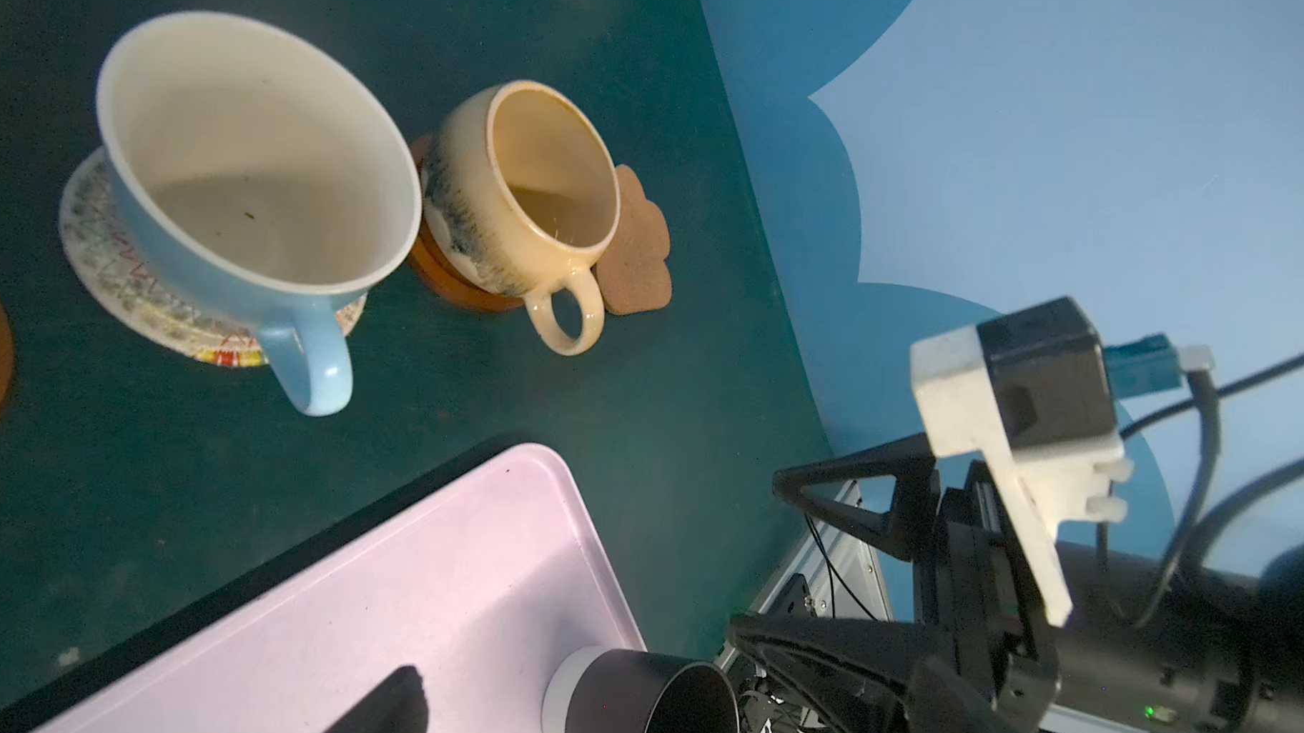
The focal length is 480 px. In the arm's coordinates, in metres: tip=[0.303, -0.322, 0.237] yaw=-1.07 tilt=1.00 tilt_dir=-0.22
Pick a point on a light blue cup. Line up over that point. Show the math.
Light blue cup: at (250, 177)
Spot straight below the gripper: (347, 585)
Offset right in the image ≈ -0.064 m
Offset up in the image ≈ 0.170 m
Image right, in the arm's axes = (cos(yaw), sin(yaw)) = (cos(-1.07), sin(-1.07)) = (0.480, -0.877)
Image up, in the arm's axes = (-sin(yaw), cos(yaw)) = (0.877, 0.480)
Move = offset right × image right + offset up × image up = -0.064 × (0.480, -0.877) + 0.170 × (0.877, 0.480) = (0.118, 0.138) m
Target = tip + move = (0.303, -0.322) + (0.118, 0.138) = (0.421, -0.184) m
Distance to move = √(0.118² + 0.138²) = 0.182 m
Lined up before moving (within 0.02 m)? 0.182 ≥ 0.02, so no
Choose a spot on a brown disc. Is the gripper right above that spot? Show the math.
Brown disc: at (450, 282)
Spot straight below the gripper: (347, 585)
Offset right in the image ≈ 0.031 m
Offset up in the image ≈ 0.159 m
Image right, in the arm's axes = (cos(yaw), sin(yaw)) = (cos(-1.07), sin(-1.07)) = (0.480, -0.877)
Image up, in the arm's axes = (-sin(yaw), cos(yaw)) = (0.877, 0.480)
Move = offset right × image right + offset up × image up = 0.031 × (0.480, -0.877) + 0.159 × (0.877, 0.480) = (0.154, 0.049) m
Target = tip + move = (0.303, -0.322) + (0.154, 0.049) = (0.457, -0.273) m
Distance to move = √(0.154² + 0.049²) = 0.162 m
Lined up (within 0.02 m)? 0.162 ≥ 0.02, so no
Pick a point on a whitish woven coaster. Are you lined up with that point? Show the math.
Whitish woven coaster: at (101, 251)
Spot straight below the gripper: (347, 585)
Offset right in the image ≈ -0.103 m
Offset up in the image ≈ 0.129 m
Image right, in the arm's axes = (cos(yaw), sin(yaw)) = (cos(-1.07), sin(-1.07)) = (0.480, -0.877)
Image up, in the arm's axes = (-sin(yaw), cos(yaw)) = (0.877, 0.480)
Move = offset right × image right + offset up × image up = -0.103 × (0.480, -0.877) + 0.129 × (0.877, 0.480) = (0.064, 0.152) m
Target = tip + move = (0.303, -0.322) + (0.064, 0.152) = (0.367, -0.170) m
Distance to move = √(0.064² + 0.152²) = 0.165 m
Lined up (within 0.02 m)? 0.165 ≥ 0.02, so no
